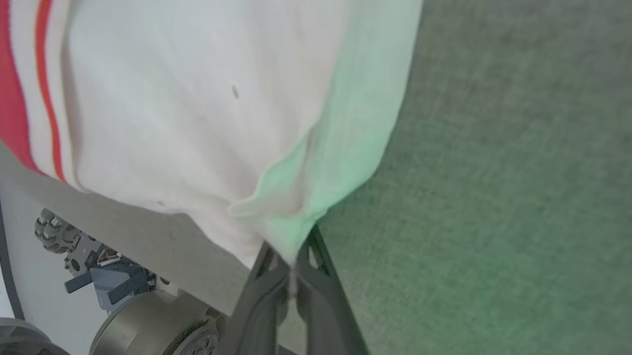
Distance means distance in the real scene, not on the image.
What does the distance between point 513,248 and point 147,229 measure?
0.16 meters

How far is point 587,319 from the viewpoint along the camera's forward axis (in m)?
0.09

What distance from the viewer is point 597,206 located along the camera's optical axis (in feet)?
0.27

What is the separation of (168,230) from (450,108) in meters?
0.13

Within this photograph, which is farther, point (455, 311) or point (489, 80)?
point (455, 311)

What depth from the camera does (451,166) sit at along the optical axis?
0.09 meters

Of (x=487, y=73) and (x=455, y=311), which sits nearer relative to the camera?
(x=487, y=73)

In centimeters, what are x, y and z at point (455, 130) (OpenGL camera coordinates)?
(3.8, 1.3, -9.0)

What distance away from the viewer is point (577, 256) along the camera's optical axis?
0.288 ft

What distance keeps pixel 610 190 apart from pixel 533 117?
0.085ft

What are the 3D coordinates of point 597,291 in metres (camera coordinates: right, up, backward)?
(0.077, -0.031, -0.088)

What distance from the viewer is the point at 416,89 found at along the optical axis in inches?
3.55

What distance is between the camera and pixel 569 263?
0.09 meters

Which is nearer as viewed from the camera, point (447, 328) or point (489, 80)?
point (489, 80)

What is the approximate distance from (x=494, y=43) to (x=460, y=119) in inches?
0.75

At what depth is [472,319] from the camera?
0.344ft

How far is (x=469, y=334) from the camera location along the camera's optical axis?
107mm
